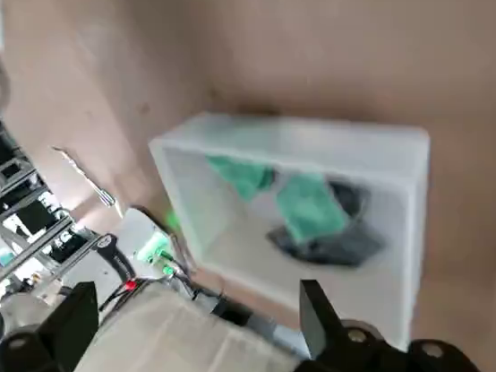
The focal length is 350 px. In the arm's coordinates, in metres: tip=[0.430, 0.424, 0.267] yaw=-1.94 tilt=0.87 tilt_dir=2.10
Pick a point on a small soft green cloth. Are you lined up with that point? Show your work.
Small soft green cloth: at (312, 212)
Spot straight below the gripper: (385, 56)
Gap right in the image ≈ -0.016 m
Gap up in the image ≈ -0.192 m
Image right, in the arm's axes = (cos(yaw), sin(yaw)) = (cos(-1.94), sin(-1.94)) = (-0.361, -0.933)
Image up, in the arm's axes = (-sin(yaw), cos(yaw)) = (0.933, -0.361)
Move = gap right · image right + gap up · image up = -0.016 · (-0.361, -0.933) + (-0.192) · (0.933, -0.361) = (-0.173, 0.084) m
Goal = tip + move = (0.430, 0.424) + (-0.173, 0.084) = (0.257, 0.508) m
Length of the move = √((-0.173)² + 0.084²) = 0.192 m
Lined up (within 0.02 m)? 0.192 ≥ 0.02, so no
